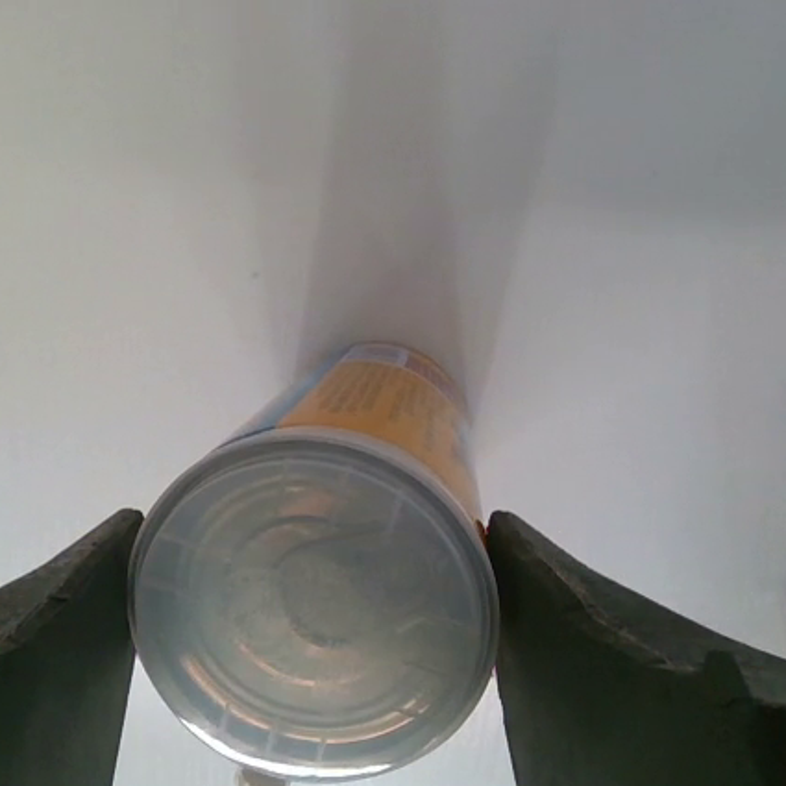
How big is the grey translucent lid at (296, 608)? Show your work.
True span: about 6.3 cm
Edges: (132, 608), (496, 608)
Apparent span = 496 - 132 = 364 px
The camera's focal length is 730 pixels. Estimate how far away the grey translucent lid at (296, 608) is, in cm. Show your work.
Depth = focal length * true span / apparent span = 730 * 6.3 / 364 = 12.6 cm
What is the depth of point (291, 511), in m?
0.12
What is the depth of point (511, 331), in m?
0.24
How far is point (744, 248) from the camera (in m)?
0.23
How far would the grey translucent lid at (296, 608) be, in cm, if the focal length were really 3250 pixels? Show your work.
Depth = focal length * true span / apparent span = 3250 * 6.3 / 364 = 56.2 cm
